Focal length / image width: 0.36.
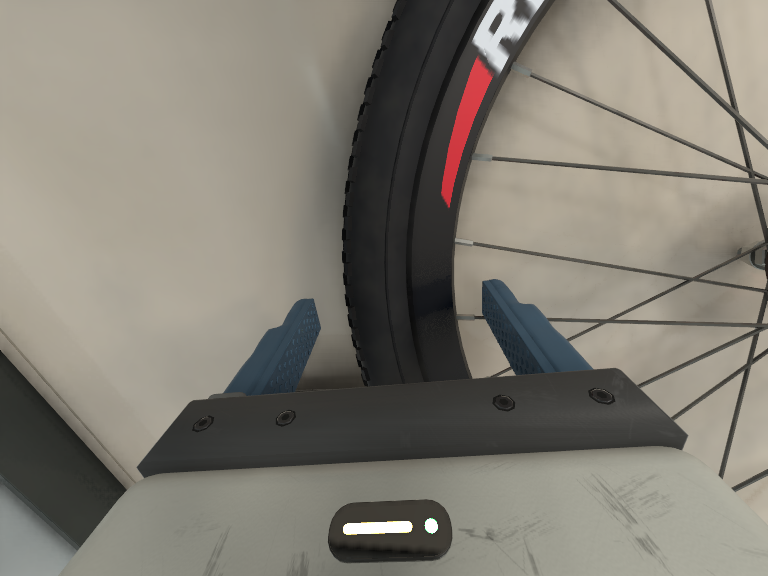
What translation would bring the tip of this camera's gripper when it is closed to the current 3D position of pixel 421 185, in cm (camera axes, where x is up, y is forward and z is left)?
(6.4, -0.7, -1.2)

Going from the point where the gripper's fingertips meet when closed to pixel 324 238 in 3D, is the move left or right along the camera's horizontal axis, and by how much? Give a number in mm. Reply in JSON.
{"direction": "left", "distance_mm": 53}

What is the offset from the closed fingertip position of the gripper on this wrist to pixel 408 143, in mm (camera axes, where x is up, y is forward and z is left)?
(81, -16, -4)

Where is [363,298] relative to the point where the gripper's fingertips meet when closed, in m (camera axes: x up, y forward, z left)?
(0.004, 0.001, 0.019)

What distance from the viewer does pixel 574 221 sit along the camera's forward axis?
8.35 inches

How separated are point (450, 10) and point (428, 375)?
180mm

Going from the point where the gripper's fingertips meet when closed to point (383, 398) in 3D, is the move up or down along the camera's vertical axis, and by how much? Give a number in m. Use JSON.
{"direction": "down", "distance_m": 0.017}

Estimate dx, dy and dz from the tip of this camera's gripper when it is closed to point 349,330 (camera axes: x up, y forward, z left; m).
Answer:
(-0.027, 0.092, 0.037)

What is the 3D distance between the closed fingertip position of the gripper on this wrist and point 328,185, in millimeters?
107

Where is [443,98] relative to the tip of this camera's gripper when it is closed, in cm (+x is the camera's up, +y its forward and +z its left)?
(10.3, -1.7, -2.2)

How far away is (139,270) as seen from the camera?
9.62 inches

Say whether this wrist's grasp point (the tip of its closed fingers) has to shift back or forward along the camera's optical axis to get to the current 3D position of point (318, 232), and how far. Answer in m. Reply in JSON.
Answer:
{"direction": "forward", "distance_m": 0.061}

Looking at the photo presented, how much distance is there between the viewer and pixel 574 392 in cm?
6.6

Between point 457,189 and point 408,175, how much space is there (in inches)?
1.13

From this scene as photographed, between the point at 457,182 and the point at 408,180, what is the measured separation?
2.8 cm

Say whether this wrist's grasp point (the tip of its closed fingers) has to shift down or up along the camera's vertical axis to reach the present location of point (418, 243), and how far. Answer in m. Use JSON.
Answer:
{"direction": "up", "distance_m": 0.034}

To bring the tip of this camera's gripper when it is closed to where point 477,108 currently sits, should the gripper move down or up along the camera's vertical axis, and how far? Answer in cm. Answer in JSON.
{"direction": "up", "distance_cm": 10.0}

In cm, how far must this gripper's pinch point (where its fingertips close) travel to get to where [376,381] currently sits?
4.8

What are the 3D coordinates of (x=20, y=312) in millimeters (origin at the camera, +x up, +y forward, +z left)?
(-22, 266, 327)

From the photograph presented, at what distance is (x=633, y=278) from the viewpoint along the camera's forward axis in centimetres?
22.5
